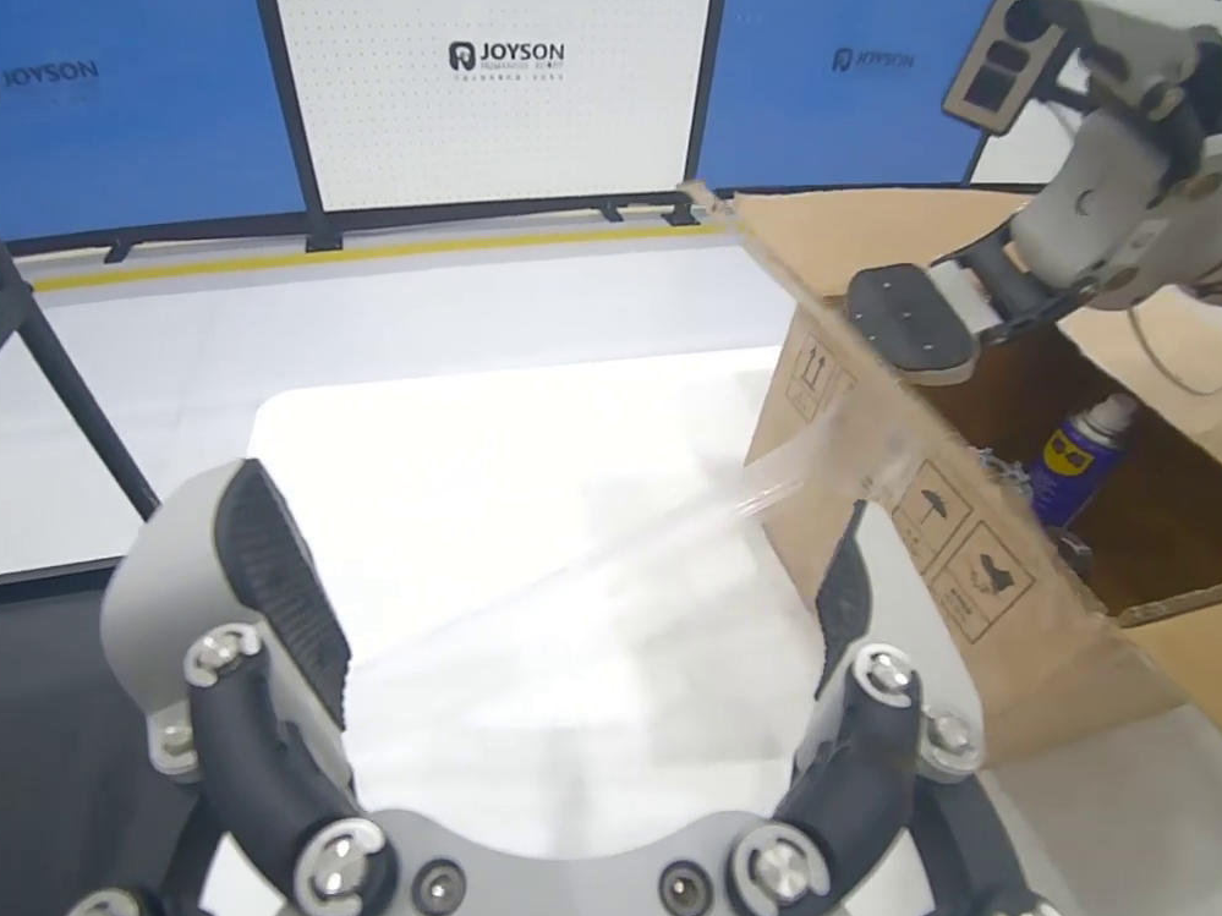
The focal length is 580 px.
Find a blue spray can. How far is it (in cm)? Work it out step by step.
Pixel: (1083, 455)
Endpoints: (1050, 437), (1107, 475)
Size in pixels = √((1107 − 1050)² + (475 − 437)²) = 69 px
Real size ≈ 4.2 cm
Depth = focal length × real size ÷ size in pixels = 580 × 4.2 ÷ 69 = 35.3 cm
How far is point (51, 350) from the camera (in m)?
0.491
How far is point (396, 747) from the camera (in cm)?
31.9
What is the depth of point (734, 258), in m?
2.348
